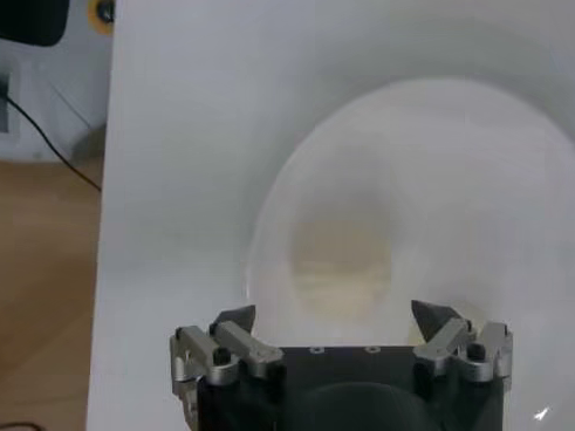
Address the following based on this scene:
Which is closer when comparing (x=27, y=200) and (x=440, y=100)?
(x=440, y=100)

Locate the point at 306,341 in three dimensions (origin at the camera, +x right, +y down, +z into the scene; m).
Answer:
(0.016, 0.102, 0.310)

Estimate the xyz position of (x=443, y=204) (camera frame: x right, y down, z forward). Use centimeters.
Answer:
(13.1, -0.9, 31.5)

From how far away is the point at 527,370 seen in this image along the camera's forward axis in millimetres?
324

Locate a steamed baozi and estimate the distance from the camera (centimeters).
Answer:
(342, 268), 30.9 centimeters

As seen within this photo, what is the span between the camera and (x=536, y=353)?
324 mm

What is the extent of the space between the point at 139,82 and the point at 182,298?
6.46 inches

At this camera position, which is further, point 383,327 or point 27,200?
point 27,200

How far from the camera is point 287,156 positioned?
30.5 centimetres

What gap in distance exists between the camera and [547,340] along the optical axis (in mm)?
324

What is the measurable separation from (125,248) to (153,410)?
128 millimetres

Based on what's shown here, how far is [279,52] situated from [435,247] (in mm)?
202

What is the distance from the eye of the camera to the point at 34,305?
3.132 feet

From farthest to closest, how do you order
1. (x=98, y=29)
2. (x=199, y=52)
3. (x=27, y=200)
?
(x=27, y=200)
(x=98, y=29)
(x=199, y=52)

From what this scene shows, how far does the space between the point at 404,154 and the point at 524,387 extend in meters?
0.23

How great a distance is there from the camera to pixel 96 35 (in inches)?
31.61

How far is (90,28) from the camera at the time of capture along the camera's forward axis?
2.618 ft

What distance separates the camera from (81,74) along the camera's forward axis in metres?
0.81
